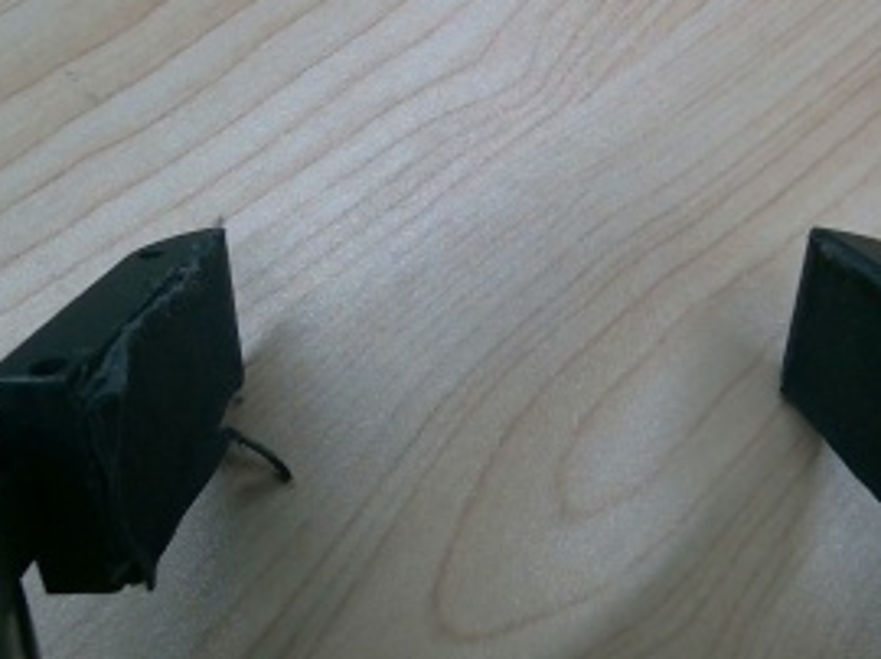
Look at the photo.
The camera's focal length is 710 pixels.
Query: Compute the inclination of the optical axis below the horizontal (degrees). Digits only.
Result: 69
